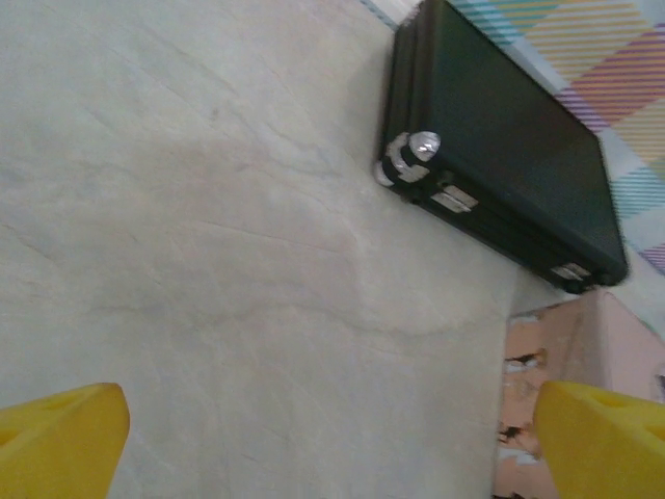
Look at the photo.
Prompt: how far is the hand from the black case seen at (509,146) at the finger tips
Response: About 33.7 cm.

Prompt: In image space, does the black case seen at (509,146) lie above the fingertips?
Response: Yes.

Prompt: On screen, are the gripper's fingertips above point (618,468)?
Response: Yes.

